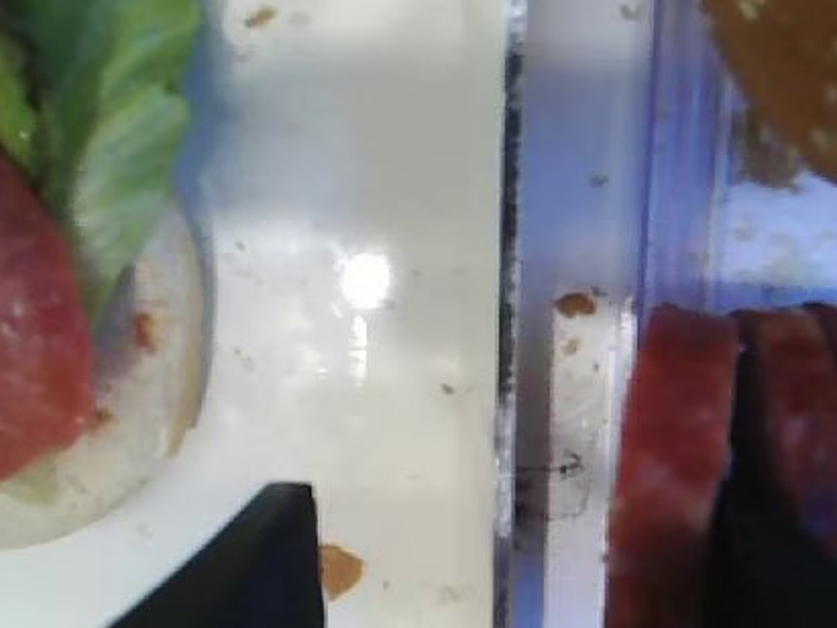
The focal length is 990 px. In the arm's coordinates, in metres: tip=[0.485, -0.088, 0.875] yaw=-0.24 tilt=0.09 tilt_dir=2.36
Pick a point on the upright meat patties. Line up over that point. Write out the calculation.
Upright meat patties: at (673, 525)
Spot straight below the gripper: (539, 365)
Error right in the picture ≈ 0.018 m
Error up in the picture ≈ 0.008 m, ignoring height (the point only appears below the landing spot because of the viewpoint)
Picture right, in the arm's axes = (cos(yaw), sin(yaw)) = (cos(-0.24), sin(-0.24)) = (0.971, -0.238)
Picture up, in the arm's axes = (-sin(yaw), cos(yaw)) = (0.238, 0.971)
Move = error right * picture right + error up * picture up = 0.018 * (0.971, -0.238) + 0.008 * (0.238, 0.971) = (0.019, 0.003) m
Target = tip + move = (0.485, -0.088) + (0.019, 0.003) = (0.504, -0.085) m
Distance to move = sqrt(0.019^2 + 0.003^2) = 0.019 m
Lined up already (within 0.02 m)? 0.019 < 0.02, so yes
